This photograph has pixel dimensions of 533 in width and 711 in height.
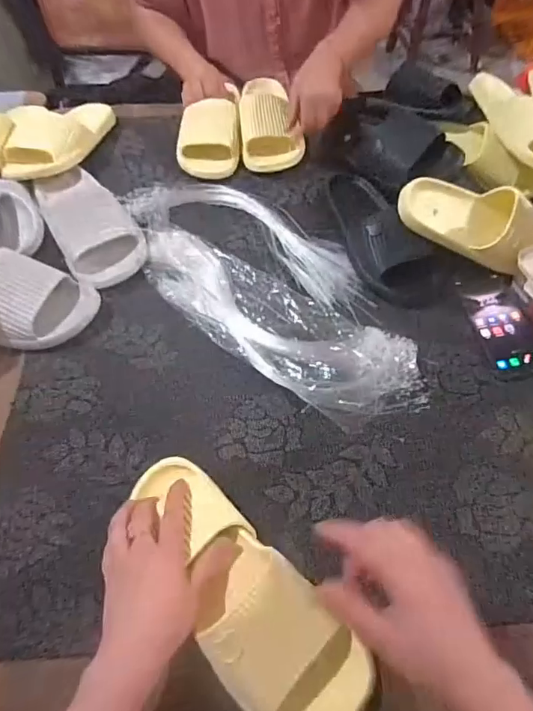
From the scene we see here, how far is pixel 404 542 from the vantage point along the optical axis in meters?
0.362

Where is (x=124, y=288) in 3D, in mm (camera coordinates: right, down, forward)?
(-195, -93, 701)

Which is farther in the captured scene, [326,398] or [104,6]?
[104,6]

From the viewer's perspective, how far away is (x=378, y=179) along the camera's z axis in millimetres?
757

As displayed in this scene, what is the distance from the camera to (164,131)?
2.968 ft

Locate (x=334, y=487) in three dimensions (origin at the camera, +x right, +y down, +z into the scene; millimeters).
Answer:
(78, 146, 531)

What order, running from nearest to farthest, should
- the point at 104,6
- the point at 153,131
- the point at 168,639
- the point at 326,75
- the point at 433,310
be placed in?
1. the point at 168,639
2. the point at 433,310
3. the point at 326,75
4. the point at 153,131
5. the point at 104,6

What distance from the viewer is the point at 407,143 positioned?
71.2 cm

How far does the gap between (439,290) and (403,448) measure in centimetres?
24.2

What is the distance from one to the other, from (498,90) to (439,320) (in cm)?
40.3

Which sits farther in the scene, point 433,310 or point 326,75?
point 326,75

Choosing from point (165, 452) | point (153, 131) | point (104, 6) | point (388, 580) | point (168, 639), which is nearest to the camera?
point (388, 580)

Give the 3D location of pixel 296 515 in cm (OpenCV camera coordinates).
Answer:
(3.4, 17.1, 51.7)

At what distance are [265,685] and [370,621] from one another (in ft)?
0.361

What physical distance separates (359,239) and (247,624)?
0.518m

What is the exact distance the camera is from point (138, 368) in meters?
0.634

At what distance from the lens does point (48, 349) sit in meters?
0.649

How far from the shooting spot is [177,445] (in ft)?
1.875

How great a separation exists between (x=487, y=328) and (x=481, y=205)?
7.23 inches

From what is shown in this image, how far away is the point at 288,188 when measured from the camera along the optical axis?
817mm

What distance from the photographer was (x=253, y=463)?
0.553 meters

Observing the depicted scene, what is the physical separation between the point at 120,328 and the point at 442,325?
17.03 inches

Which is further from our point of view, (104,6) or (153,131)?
(104,6)
